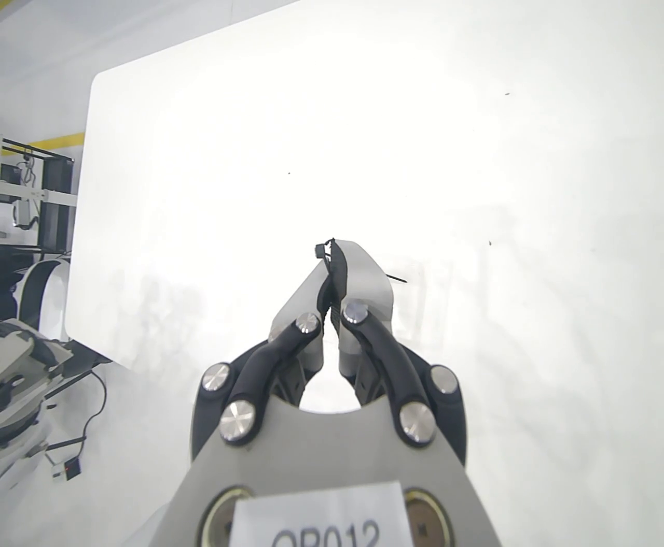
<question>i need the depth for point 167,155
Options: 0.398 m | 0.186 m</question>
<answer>0.398 m</answer>
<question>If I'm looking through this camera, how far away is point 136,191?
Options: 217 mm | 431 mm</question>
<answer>431 mm</answer>
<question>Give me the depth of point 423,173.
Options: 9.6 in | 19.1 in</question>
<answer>9.6 in</answer>
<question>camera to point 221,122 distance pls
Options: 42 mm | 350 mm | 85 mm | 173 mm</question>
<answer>350 mm</answer>
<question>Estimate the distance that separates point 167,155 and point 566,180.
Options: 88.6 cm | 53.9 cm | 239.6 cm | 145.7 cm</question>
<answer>53.9 cm</answer>
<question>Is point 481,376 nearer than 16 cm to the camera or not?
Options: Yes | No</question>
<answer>No</answer>
